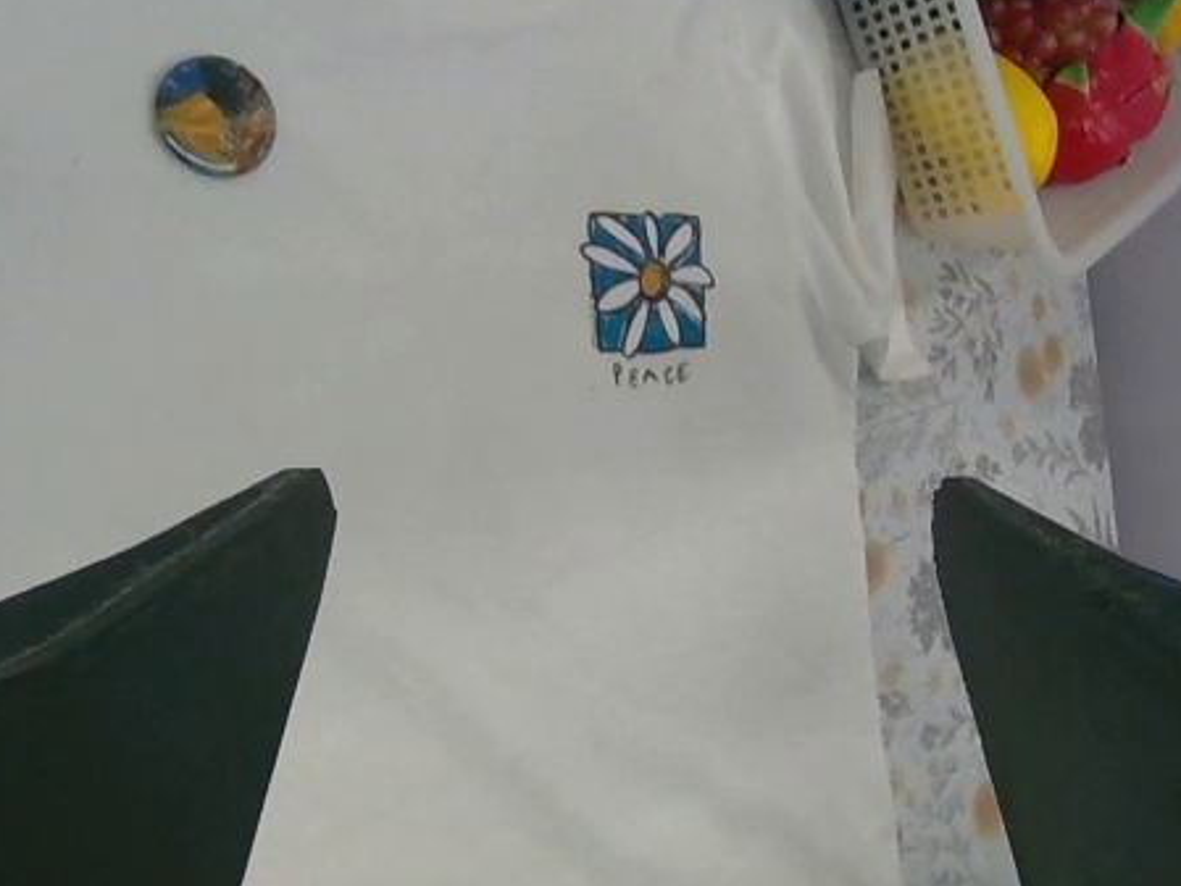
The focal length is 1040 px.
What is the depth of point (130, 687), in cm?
9.3
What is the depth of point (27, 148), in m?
0.336
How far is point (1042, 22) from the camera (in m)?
0.624
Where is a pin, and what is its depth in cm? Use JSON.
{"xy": [216, 119], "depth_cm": 37.5}
